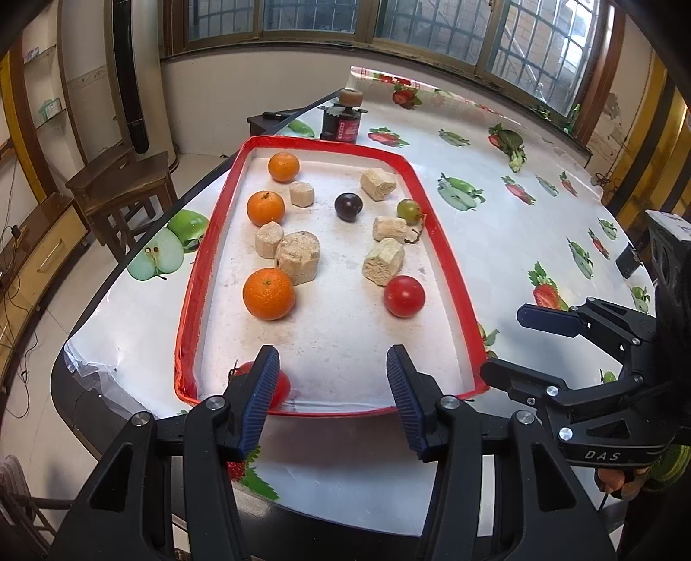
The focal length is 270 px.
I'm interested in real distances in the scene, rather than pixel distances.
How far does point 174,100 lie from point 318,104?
5.543ft

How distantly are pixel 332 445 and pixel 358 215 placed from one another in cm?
21.2

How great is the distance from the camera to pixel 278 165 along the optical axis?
26.0 centimetres

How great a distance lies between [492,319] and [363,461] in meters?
0.17

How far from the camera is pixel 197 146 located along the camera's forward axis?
1.67m

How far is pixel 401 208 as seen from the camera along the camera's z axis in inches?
10.35

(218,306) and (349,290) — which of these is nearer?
(218,306)

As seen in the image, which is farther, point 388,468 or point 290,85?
point 290,85

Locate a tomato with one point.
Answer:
[283, 386]

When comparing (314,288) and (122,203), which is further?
(122,203)

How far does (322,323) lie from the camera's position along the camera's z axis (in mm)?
192

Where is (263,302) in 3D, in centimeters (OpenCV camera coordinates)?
(-4.4, 1.3, 16.6)

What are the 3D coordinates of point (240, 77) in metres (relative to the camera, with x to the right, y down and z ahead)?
(-0.557, -1.246, 1.191)

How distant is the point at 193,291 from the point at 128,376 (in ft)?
0.28

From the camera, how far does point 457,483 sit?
4.4 cm

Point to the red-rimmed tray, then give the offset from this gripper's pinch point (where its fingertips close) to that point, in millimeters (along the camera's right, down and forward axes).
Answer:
[338,288], offset (6, -31, 82)

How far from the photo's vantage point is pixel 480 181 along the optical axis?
37.4 centimetres

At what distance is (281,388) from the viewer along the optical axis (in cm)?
14.4

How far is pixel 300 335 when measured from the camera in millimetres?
185
